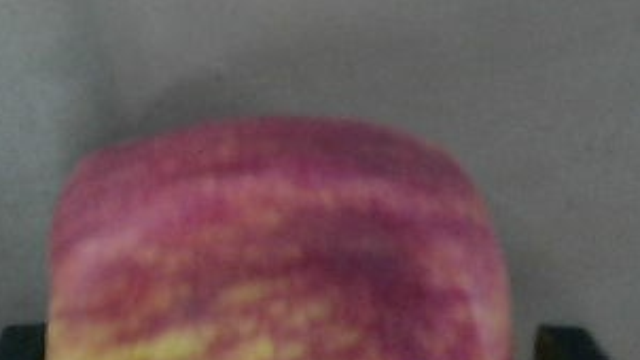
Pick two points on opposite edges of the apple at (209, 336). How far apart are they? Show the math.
Real size ~ 5.9 cm
Opposite edges: (47, 336), (509, 336)
Size in pixels = 509 - 47 = 462 px
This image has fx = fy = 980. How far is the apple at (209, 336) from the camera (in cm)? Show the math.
Depth = focal length * real size / size in pixels = 980 * 5.9 / 462 = 12.5 cm
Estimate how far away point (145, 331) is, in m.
0.118
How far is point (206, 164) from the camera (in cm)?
12.7
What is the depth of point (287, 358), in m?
0.117
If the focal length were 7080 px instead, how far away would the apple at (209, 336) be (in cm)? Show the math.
Depth = focal length * real size / size in pixels = 7080 * 5.9 / 462 = 90.4 cm
